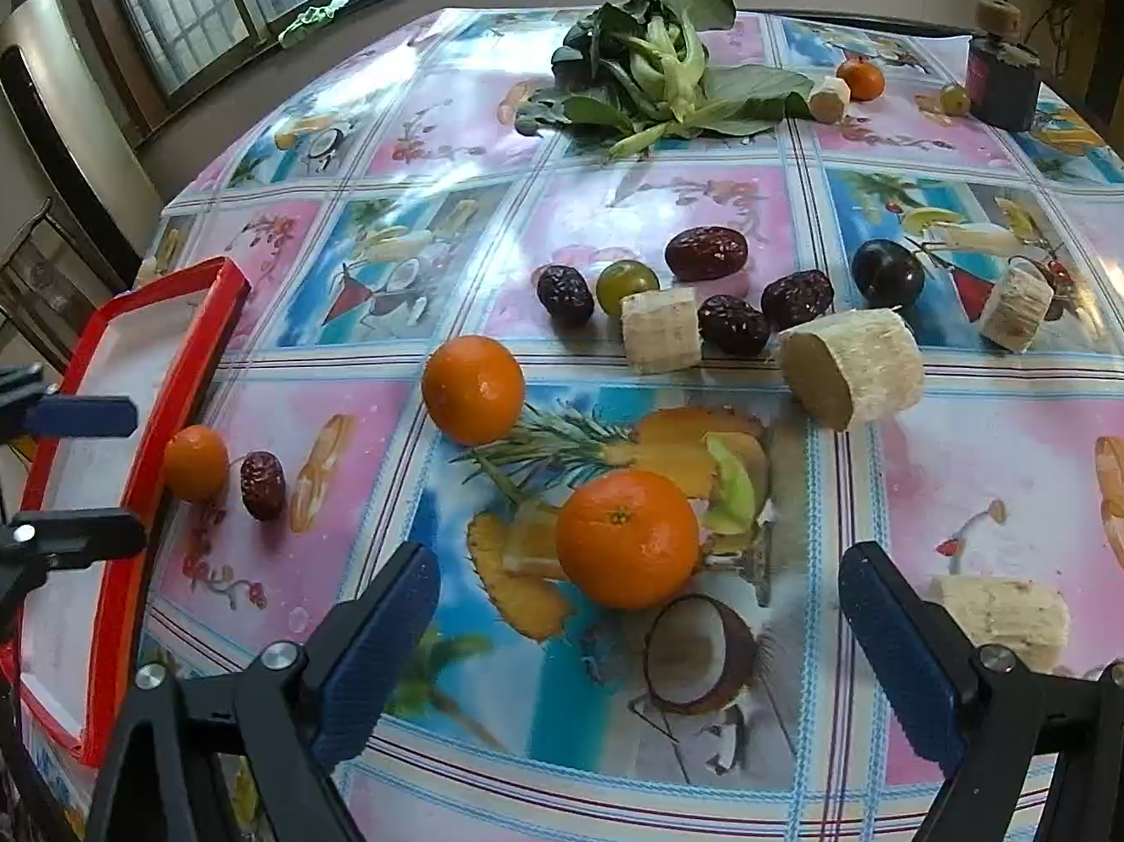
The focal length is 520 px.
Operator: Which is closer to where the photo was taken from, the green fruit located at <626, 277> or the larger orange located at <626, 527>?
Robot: larger orange
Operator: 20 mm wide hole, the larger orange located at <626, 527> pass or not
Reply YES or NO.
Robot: NO.
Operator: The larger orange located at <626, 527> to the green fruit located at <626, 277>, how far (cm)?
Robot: 9.1
